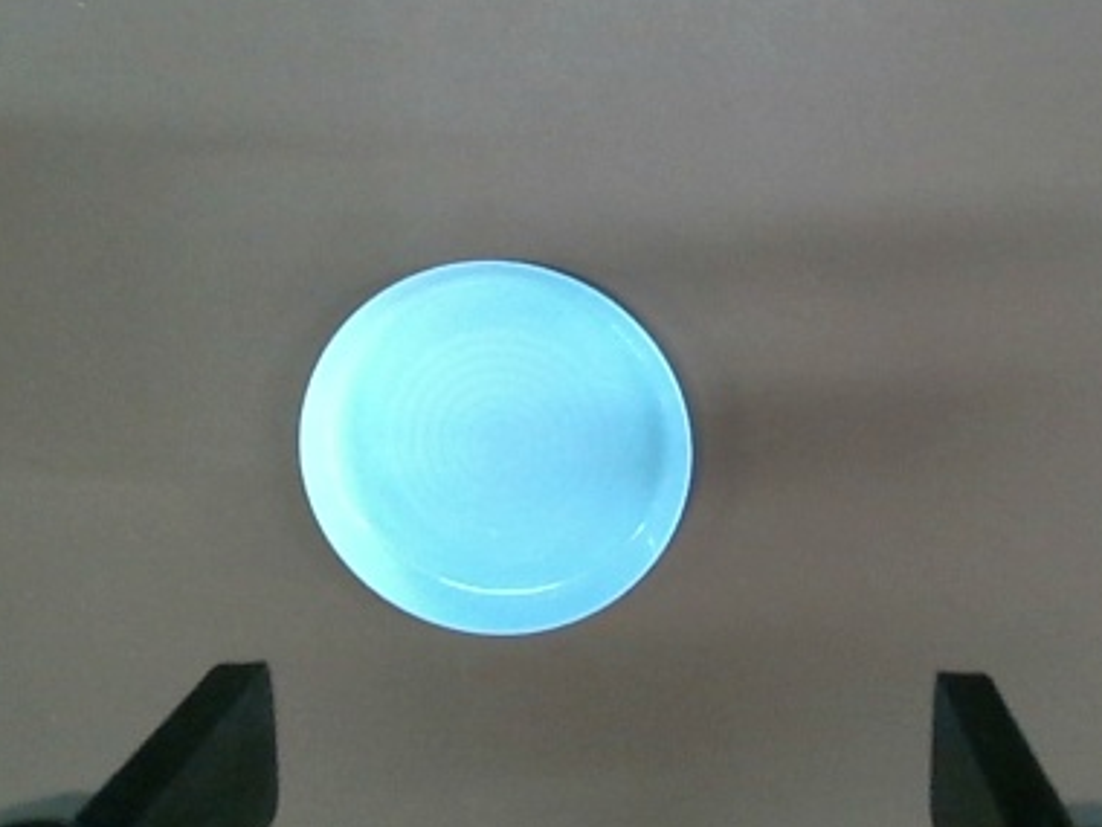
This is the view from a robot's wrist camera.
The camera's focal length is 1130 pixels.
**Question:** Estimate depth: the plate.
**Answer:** The distance from the camera to the plate is 54.7 centimeters.

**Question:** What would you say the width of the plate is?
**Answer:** The real width of the plate is roughly 18.8 centimeters.

